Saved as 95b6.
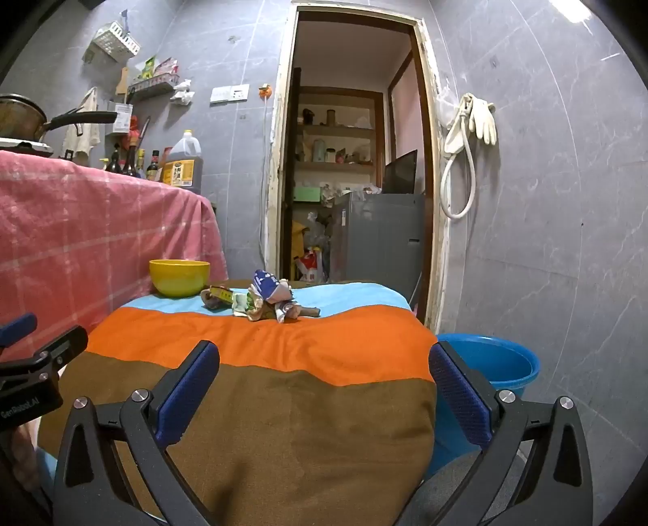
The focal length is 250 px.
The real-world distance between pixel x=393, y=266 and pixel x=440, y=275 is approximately 385 mm.
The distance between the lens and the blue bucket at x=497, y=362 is 427 mm.
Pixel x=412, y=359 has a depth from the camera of 252 mm.
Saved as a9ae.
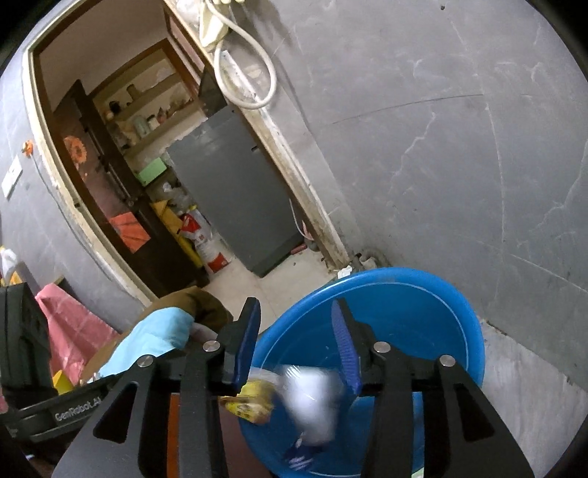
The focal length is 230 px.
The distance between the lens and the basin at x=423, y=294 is 225 mm.
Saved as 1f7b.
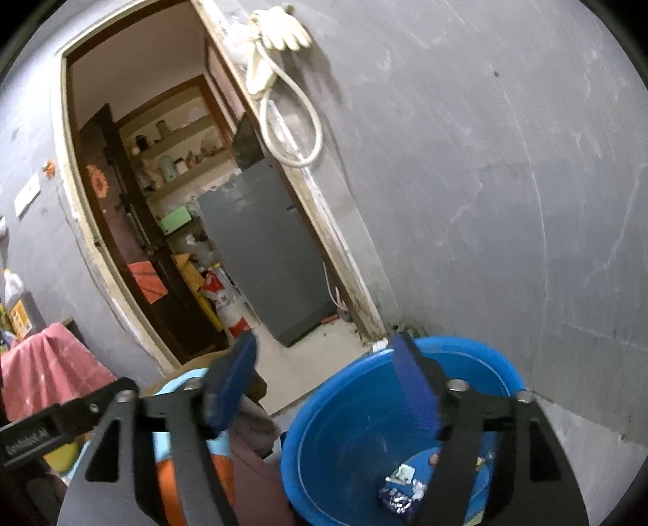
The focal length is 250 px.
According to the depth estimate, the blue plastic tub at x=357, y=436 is 320 mm from the camera.
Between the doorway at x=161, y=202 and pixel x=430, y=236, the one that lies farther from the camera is the doorway at x=161, y=202.
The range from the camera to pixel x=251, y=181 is 1042 mm.
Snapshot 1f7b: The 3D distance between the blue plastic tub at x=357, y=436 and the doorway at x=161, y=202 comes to 2041 mm.
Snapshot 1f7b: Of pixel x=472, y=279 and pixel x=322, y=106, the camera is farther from pixel x=322, y=106.
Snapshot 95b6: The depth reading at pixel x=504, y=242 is 708 mm.
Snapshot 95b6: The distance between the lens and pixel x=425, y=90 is 924 mm.
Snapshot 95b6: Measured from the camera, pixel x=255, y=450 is 125 mm away.
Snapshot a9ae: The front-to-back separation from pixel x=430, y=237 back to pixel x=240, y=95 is 102 mm.
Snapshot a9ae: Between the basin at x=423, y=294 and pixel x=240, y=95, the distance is 740 mm.
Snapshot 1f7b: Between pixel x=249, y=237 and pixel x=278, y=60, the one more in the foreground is pixel x=278, y=60.
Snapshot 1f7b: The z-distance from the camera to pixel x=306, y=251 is 1177 mm.
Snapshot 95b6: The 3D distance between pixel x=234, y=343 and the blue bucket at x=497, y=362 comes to 537 mm.
